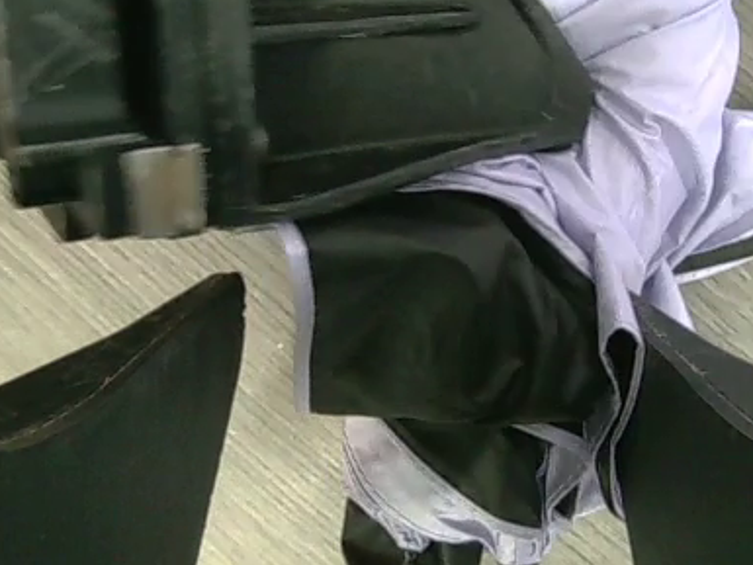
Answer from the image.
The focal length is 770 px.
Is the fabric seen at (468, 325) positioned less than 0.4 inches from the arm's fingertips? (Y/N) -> N
